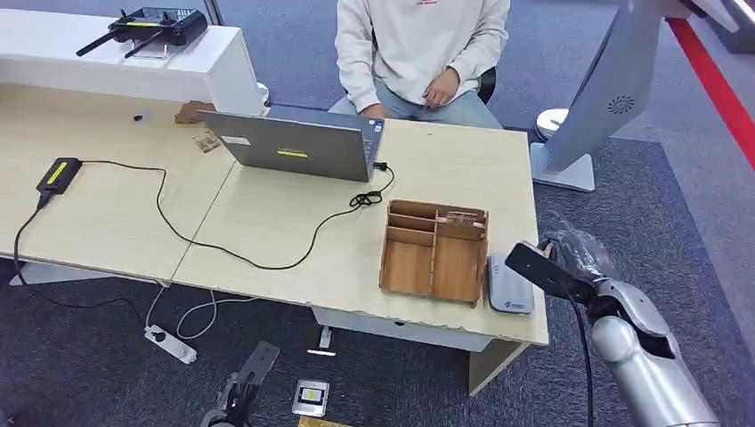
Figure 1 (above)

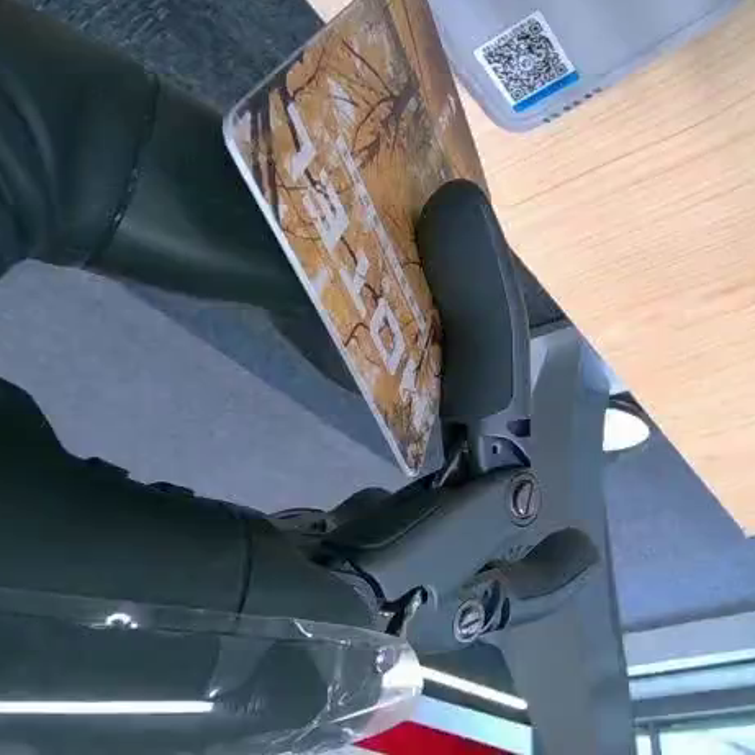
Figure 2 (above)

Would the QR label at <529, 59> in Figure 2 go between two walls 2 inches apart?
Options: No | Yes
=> Yes
